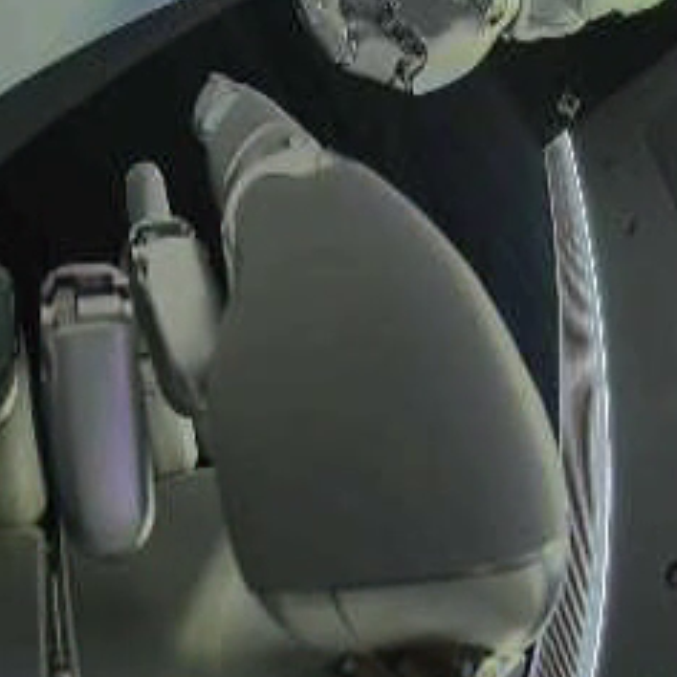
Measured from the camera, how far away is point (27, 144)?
20.5 cm

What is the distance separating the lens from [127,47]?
245mm

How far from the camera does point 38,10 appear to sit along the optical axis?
122 millimetres

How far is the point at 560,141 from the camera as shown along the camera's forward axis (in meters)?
2.536

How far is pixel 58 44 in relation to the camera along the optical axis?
0.155 m

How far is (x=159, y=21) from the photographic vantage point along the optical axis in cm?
26.0

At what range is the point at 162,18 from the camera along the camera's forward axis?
0.260m

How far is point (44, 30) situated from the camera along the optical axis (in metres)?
0.136
